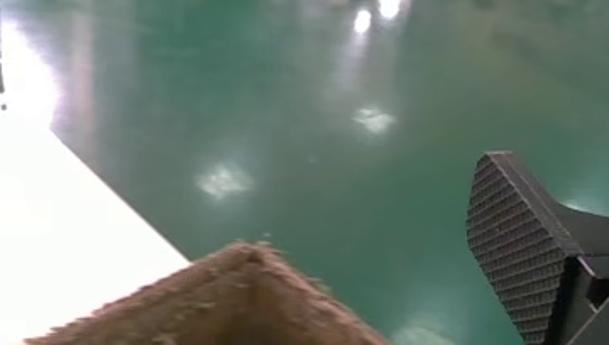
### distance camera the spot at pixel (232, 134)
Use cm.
241.0 centimetres

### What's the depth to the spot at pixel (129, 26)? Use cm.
301.0 centimetres

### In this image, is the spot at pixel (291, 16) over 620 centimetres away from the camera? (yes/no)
No

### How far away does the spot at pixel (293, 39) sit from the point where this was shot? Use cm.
304.9 centimetres

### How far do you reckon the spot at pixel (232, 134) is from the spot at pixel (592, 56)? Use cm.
163.9 centimetres

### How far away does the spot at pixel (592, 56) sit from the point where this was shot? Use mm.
3203 millimetres

